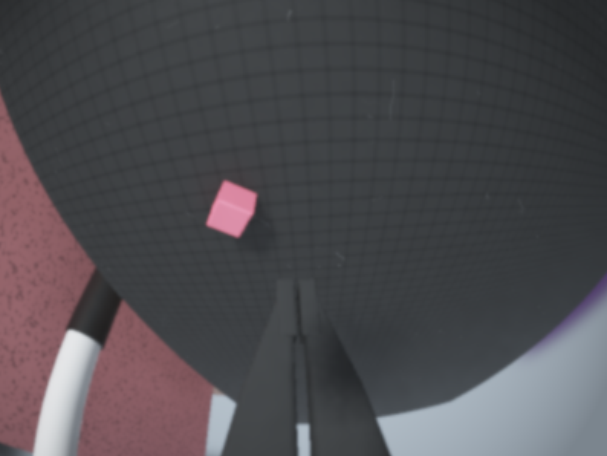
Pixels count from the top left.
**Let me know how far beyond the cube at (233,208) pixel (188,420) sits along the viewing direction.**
Pixel (188,420) sits 72.9 cm further back.

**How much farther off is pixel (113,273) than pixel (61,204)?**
6.7 cm, approximately.

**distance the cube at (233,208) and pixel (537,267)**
~40.9 cm

